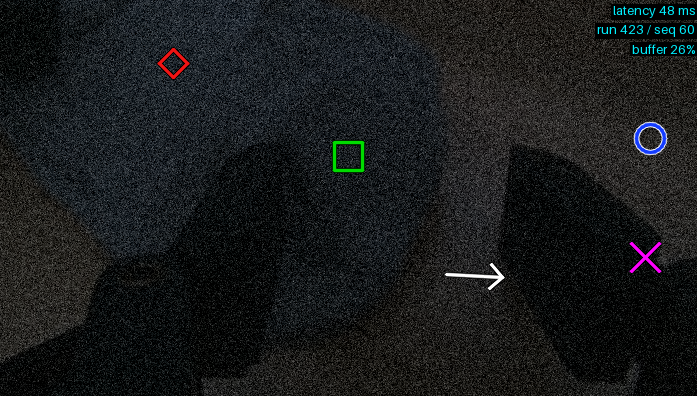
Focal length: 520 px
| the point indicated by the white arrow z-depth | 10.7 cm |
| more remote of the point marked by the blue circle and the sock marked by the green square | the point marked by the blue circle |
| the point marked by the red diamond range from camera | 13.0 cm |
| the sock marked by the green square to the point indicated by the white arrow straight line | 4.2 cm |
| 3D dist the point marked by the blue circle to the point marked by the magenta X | 6.7 cm |
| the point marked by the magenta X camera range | 6.1 cm |
